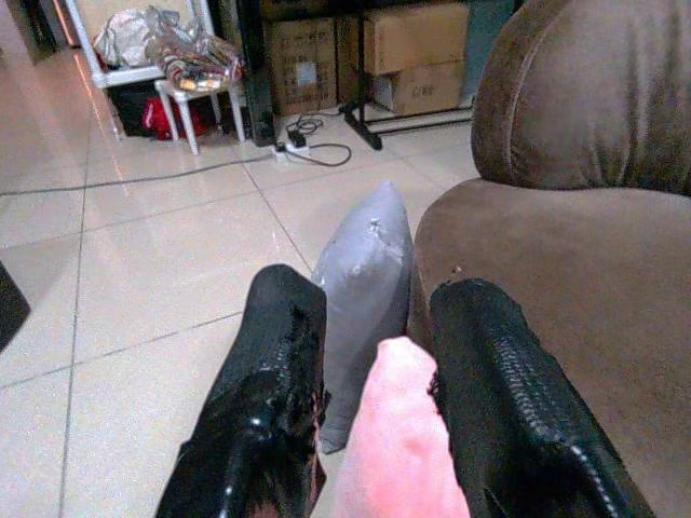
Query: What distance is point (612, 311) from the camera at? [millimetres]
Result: approx. 427 millimetres
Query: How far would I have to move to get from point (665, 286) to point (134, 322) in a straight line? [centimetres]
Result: approx. 100.2 centimetres
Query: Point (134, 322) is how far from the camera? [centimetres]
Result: approx. 101.2 centimetres
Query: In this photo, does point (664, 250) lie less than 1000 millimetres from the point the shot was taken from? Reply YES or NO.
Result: YES
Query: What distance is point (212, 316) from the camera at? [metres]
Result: approx. 1.012 metres
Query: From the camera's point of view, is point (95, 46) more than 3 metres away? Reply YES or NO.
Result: NO
